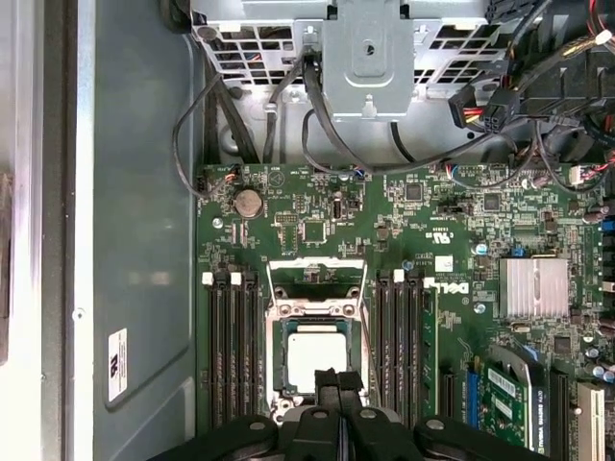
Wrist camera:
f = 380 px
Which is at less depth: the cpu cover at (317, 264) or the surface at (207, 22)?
The surface at (207, 22) is in front.
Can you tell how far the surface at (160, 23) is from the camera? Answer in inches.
Roughly 9 in from the viewpoint.
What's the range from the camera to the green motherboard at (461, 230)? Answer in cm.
Approximately 28 cm.
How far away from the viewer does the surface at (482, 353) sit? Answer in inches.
Maybe 11 in.
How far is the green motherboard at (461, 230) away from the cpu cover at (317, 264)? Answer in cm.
~11 cm
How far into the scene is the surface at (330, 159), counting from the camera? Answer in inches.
Maybe 12 in.
